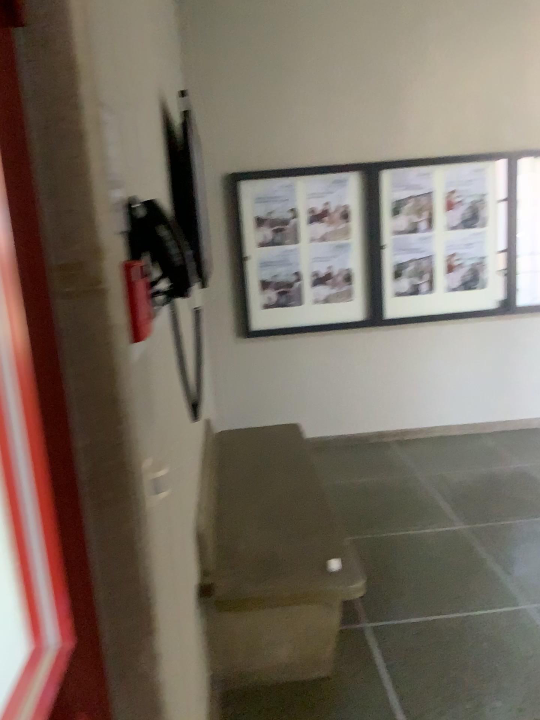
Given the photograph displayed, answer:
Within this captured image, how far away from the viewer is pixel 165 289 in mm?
1338

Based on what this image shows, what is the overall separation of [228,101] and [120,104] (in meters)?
3.07

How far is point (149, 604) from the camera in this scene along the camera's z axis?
0.95 m

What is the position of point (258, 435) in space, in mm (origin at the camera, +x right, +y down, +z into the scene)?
(-56, 463, 3318)

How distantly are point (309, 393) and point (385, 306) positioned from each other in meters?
0.84

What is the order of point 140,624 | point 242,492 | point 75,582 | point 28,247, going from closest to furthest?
point 28,247 < point 75,582 < point 140,624 < point 242,492

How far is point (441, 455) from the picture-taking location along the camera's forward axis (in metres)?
4.07

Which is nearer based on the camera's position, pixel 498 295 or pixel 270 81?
pixel 270 81

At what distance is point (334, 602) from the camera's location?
83.9 inches

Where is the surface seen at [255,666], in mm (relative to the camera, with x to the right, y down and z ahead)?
(-46, 1126, 2150)

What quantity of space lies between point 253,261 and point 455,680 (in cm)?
285

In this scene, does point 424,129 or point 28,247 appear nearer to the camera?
point 28,247

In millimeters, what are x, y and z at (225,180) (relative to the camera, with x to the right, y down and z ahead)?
(-297, -1166, 4070)

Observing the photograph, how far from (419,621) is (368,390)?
219 centimetres

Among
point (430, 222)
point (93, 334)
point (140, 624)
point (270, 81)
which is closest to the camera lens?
point (93, 334)

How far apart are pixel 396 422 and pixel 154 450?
3.61 meters

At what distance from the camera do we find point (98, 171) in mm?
809

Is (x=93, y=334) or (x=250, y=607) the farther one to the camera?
(x=250, y=607)

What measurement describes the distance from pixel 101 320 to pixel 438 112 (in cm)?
384

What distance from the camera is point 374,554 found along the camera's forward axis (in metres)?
2.91

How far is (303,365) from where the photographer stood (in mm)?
4363

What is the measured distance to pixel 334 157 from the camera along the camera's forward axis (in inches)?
161

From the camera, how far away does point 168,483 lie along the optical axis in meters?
1.39
